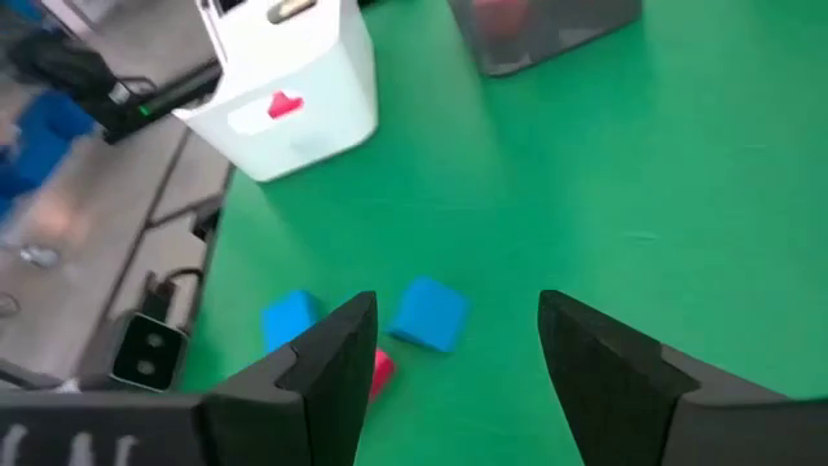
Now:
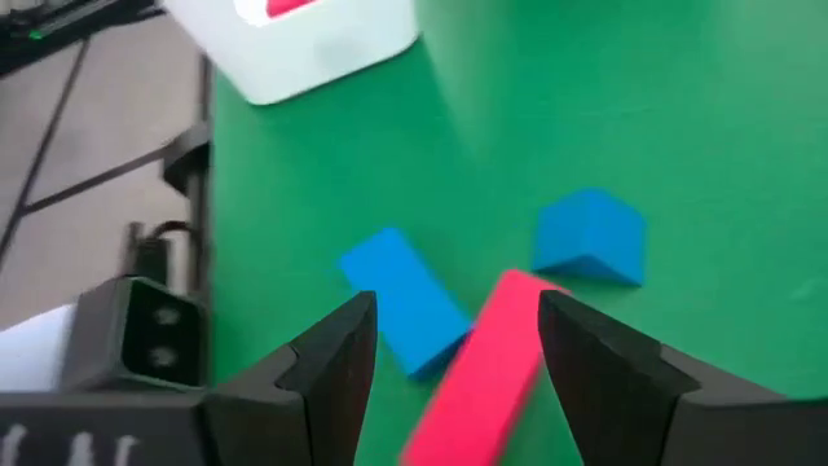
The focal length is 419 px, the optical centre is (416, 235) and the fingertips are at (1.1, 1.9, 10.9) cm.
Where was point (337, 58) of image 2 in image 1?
[308, 150]
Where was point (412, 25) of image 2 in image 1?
[367, 124]
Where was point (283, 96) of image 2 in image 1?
[273, 175]
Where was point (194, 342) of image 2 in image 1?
[172, 360]
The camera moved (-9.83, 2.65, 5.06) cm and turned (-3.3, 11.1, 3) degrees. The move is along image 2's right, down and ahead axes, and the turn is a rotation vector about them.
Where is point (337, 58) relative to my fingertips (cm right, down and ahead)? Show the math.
In image 1: (308, 150)
Lens distortion: small
Corrected for the turn = (308, 150) rotated by (3.3, -11.1, -3) degrees = (208, 126)
Parallax in x = 208 - 337 = -129 px
Pixels from centre = 208 - 416 = -208 px
Depth = (focal length · move right - pixels from centre · move ahead) / parallax = (419 · (-9.83) - (-208) · 5.06) / (-129) = (-4118.77 - (-1052.48)) / (-129) = -3066.29 / (-129) = 23.8 cm
Right of the camera = (x - centre x) · depth / focal length = (337 - 416) · 23.8 / 419 = -4.5 cm
Down from the camera = (y - centre y) · depth / focal length = (58 - 235) · 23.8 / 419 = -10.1 cm
Offset = (right, down, depth) - fingertips = (-4.5, -10.1, 23.8) - (1.1, 1.9, 10.9) = (-5.6, -12.0, 12.9) cm
If I closed now, would that point be between the fingertips? no
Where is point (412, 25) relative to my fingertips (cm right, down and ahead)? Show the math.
In image 1: (367, 124)
Lens distortion: small
Corrected for the turn = (367, 124) rotated by (3.3, -11.1, -3) degrees = (273, 97)
Parallax in x = 273 - 412 = -139 px
Pixels from centre = 273 - 416 = -143 px
Depth = (focal length · move right - pixels from centre · move ahead) / parallax = (419 · (-9.83) - (-143) · 5.06) / (-139) = (-4118.77 - (-723.58)) / (-139) = -3395.19 / (-139) = 24.4 cm
Right of the camera = (x - centre x) · depth / focal length = (412 - 416) · 24.4 / 419 = -0.2 cm
Down from the camera = (y - centre y) · depth / focal length = (25 - 235) · 24.4 / 419 = -12.2 cm
Offset = (right, down, depth) - fingertips = (-0.2, -12.2, 24.4) - (1.1, 1.9, 10.9) = (-1.3, -14.1, 13.5) cm
If I closed now, would that point be between the fingertips? no
